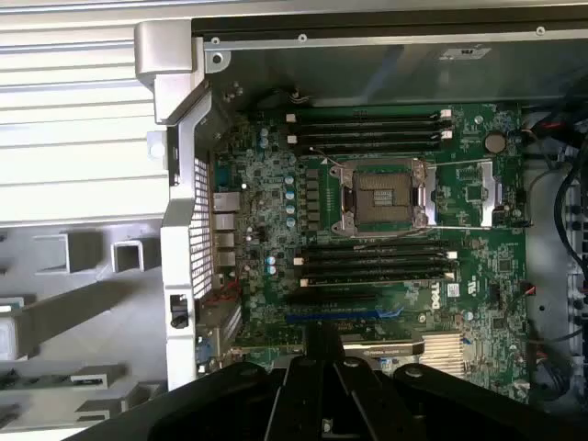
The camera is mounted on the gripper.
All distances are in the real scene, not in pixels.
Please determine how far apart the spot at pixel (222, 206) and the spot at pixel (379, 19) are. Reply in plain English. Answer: Between the spot at pixel (222, 206) and the spot at pixel (379, 19), the distance is 195 millimeters.
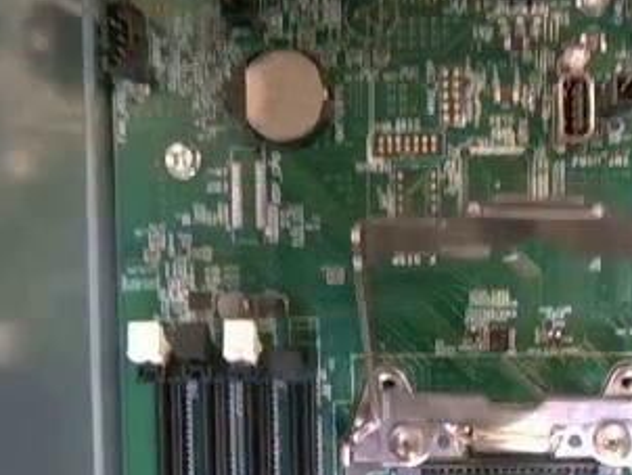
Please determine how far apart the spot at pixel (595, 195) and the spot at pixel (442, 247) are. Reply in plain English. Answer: Between the spot at pixel (595, 195) and the spot at pixel (442, 247), the distance is 37 millimeters.
